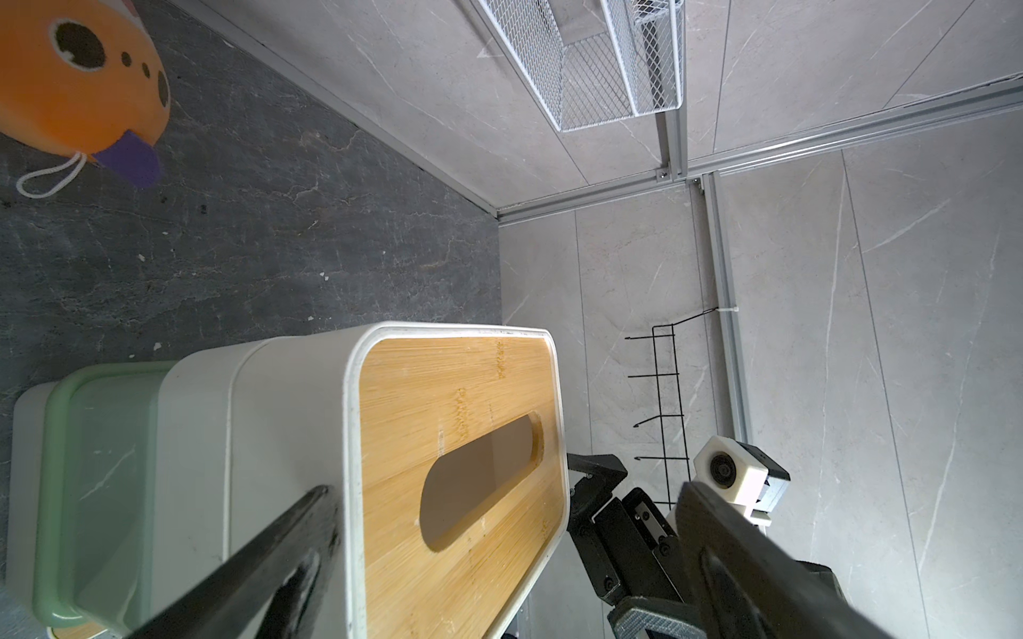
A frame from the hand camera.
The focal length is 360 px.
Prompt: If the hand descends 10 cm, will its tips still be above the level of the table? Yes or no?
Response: Yes.

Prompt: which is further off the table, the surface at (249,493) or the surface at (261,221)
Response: surface at (249,493)

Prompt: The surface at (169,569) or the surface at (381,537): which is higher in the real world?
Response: surface at (381,537)

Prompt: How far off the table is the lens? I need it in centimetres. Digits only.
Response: 39.4

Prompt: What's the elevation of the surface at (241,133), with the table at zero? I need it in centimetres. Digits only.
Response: 0.0

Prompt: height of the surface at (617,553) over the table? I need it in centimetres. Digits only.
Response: 33.6

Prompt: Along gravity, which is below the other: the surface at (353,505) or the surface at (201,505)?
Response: surface at (201,505)

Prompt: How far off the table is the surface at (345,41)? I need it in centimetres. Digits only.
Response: 6.1

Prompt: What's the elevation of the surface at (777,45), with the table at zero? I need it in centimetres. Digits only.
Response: 53.4

